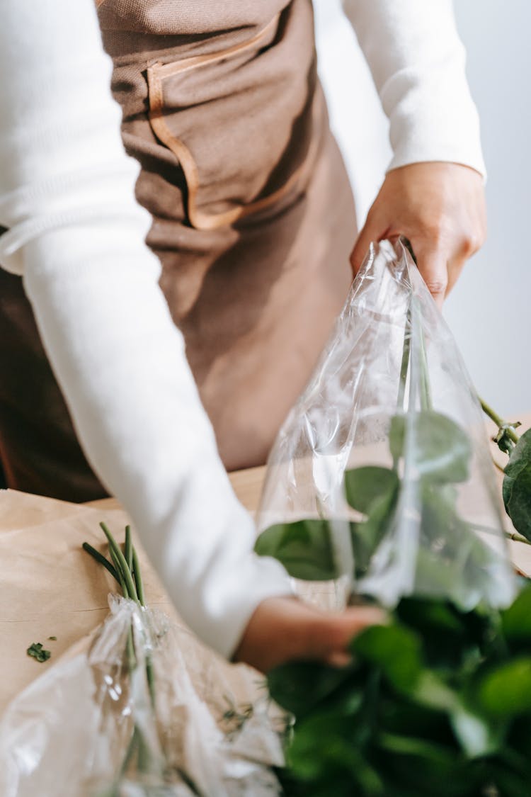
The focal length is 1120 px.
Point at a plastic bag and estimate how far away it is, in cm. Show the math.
Position in the image: (386, 458)
Edges: (379, 244), (389, 604)
Apparent span = sqrt((389 - 379)^2 + (604 - 244)^2) = 360 px
Actual span ≈ 28.9 cm
Distance = focal length * actual span / apparent span = 1120 * 28.9 / 360 = 89.9 cm
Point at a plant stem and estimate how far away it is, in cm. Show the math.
Position in the image: (423, 365)
Edges: (415, 302), (427, 409)
Apparent span = sqrt((427 - 415)^2 + (409 - 302)^2) = 108 px
Actual span ≈ 9.0 cm
Distance = focal length * actual span / apparent span = 1120 * 9.0 / 108 = 93.3 cm
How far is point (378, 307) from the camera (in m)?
1.136
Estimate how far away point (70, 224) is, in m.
0.904
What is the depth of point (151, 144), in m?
1.361
